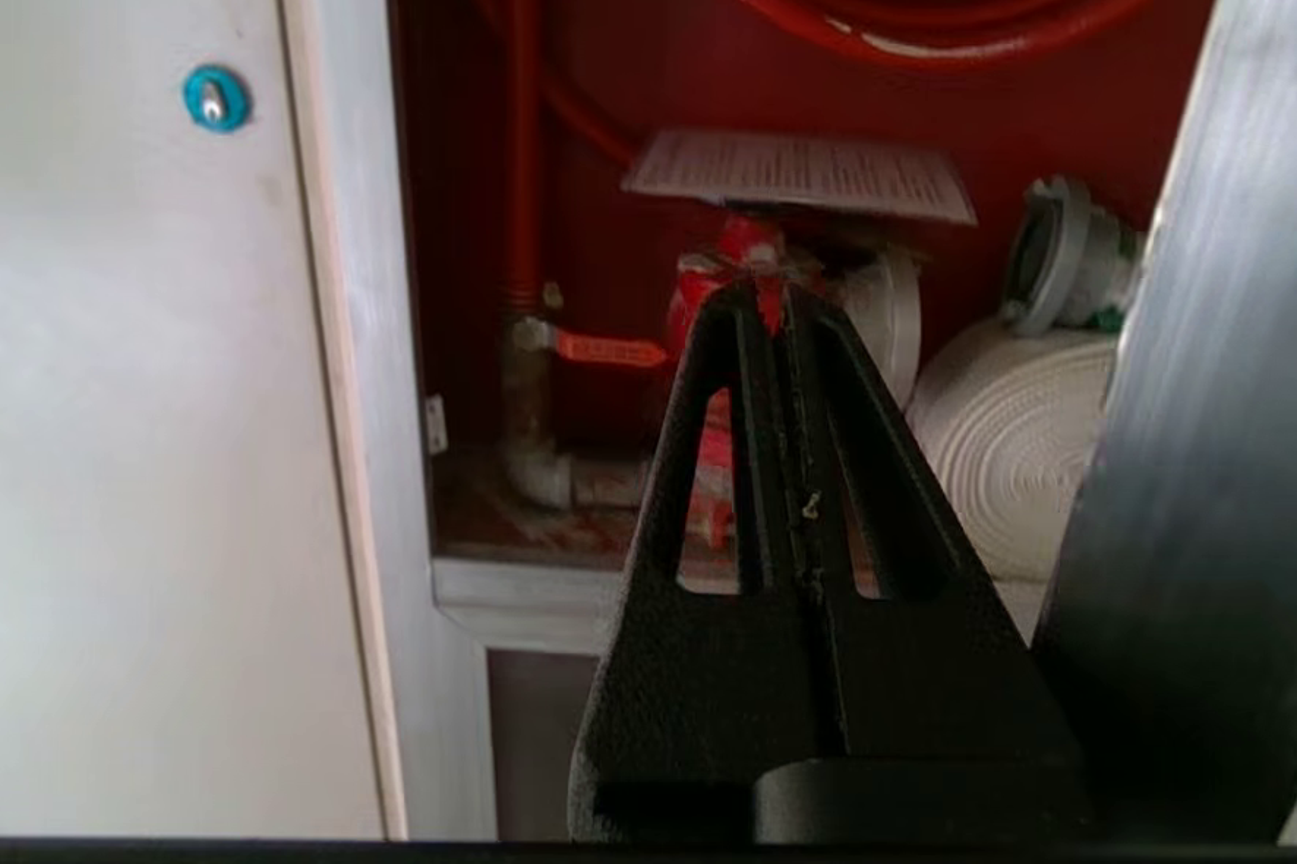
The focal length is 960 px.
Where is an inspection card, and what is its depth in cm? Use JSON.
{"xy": [800, 173], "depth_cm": 57.0}
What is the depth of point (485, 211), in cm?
65.1
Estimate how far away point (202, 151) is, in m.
0.752
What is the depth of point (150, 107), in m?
0.737
